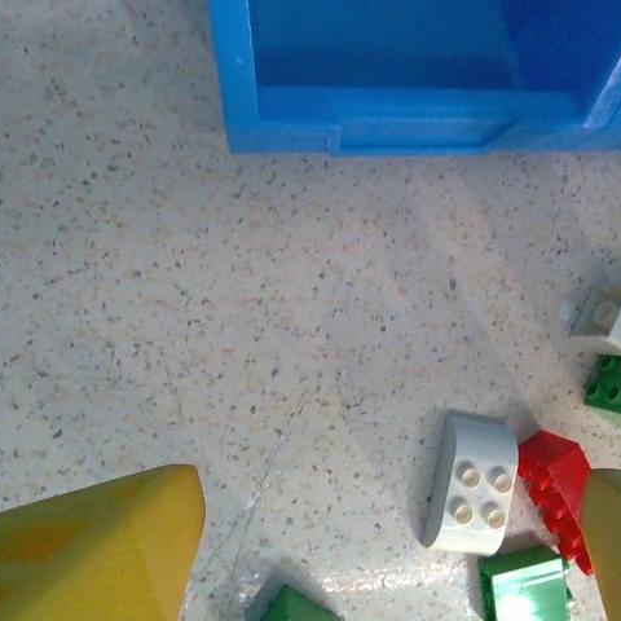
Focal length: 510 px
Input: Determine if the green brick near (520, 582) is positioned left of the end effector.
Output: Nope
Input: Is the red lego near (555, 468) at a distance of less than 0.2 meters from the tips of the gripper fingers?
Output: Yep
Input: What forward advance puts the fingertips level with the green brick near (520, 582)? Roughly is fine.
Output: 9 centimeters
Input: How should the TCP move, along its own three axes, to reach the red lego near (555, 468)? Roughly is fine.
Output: 7 centimeters right, 9 centimeters down, 10 centimeters forward
